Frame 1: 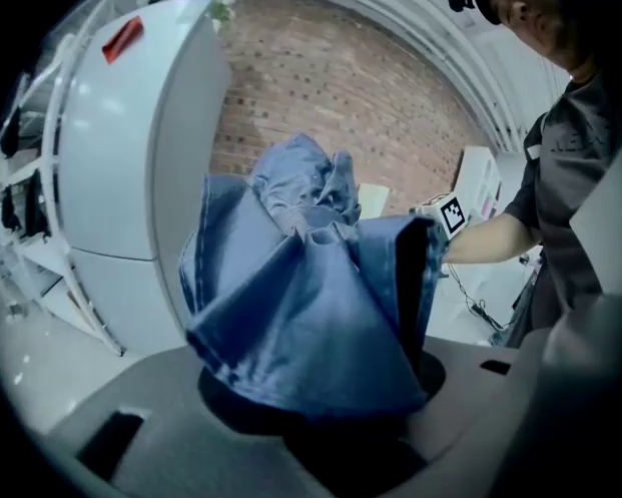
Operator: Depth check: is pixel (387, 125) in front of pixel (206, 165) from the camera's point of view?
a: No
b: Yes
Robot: a
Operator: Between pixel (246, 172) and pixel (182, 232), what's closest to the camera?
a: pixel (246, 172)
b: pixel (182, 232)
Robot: b
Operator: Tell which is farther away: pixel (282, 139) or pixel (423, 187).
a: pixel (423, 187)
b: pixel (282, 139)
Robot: a
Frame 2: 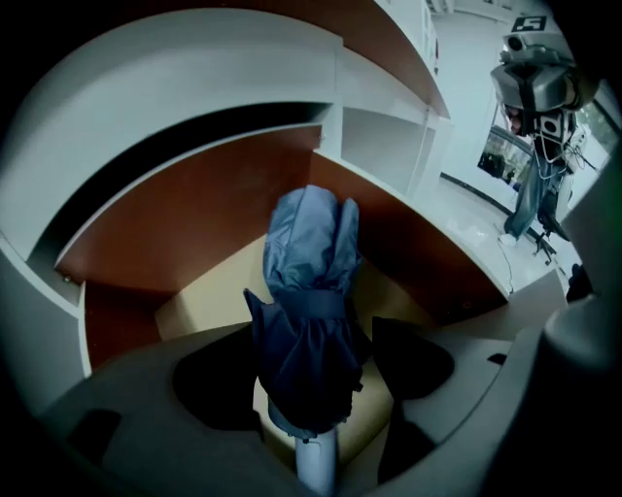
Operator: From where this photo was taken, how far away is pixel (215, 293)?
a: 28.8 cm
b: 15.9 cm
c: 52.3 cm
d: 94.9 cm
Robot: b
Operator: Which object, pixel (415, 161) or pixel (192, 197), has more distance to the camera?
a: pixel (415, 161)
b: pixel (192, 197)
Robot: a
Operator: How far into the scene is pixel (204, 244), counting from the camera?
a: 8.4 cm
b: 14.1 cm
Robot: b
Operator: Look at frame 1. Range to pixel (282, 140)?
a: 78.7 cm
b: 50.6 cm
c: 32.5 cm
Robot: a
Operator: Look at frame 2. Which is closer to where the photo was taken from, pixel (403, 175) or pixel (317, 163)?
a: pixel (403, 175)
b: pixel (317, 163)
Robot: b
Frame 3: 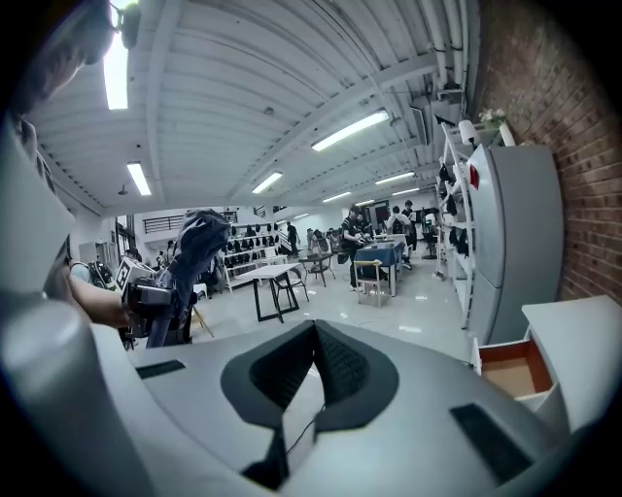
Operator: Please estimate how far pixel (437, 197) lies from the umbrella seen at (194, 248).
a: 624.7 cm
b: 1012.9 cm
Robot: a
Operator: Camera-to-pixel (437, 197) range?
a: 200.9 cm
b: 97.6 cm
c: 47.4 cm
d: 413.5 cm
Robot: d
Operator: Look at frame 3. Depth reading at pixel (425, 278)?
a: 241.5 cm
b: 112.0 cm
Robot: a
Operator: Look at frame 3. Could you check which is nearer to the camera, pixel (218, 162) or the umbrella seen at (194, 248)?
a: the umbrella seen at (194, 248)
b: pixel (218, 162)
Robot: a
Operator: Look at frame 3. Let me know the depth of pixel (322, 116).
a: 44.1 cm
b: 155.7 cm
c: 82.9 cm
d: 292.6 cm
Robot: b
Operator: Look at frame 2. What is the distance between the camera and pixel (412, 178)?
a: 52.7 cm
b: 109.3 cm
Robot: a
